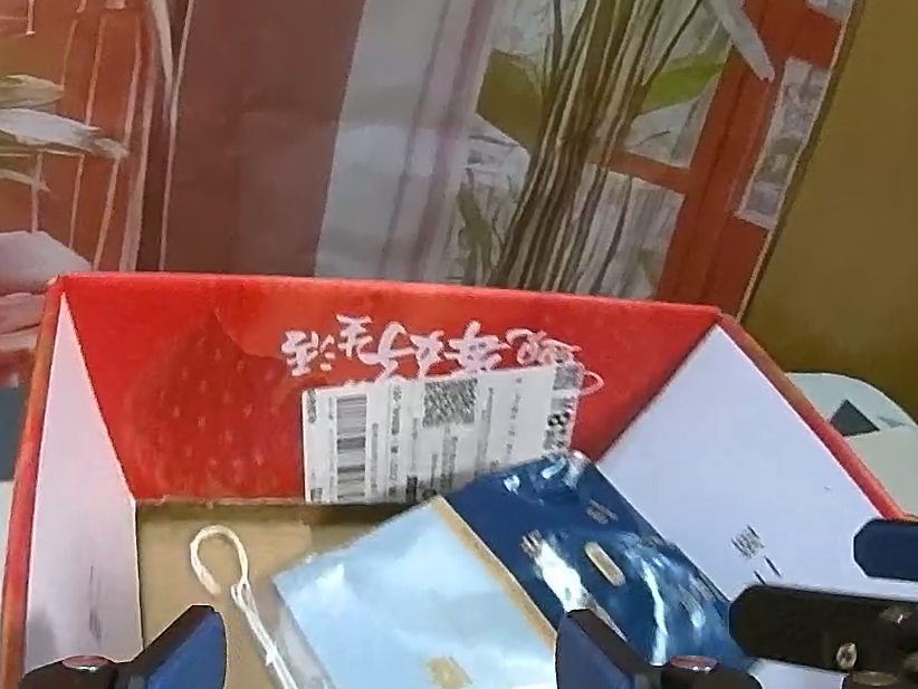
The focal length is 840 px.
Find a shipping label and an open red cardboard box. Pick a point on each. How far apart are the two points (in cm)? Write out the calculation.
Shipping label: pixel (436, 433), depth ≈ 36.9 cm
Open red cardboard box: pixel (203, 388), depth ≈ 32.8 cm
Gap in the image plane ≈ 9.7 cm
Depth gap = 36.9 − 32.8 = 4.1 cm
Distance = √(gap in the image plane² + depth gap²) = √(9.7² + 4.1²) = 10.5 cm
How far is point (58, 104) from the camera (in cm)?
45.4
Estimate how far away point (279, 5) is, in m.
0.45
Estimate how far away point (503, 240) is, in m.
0.60
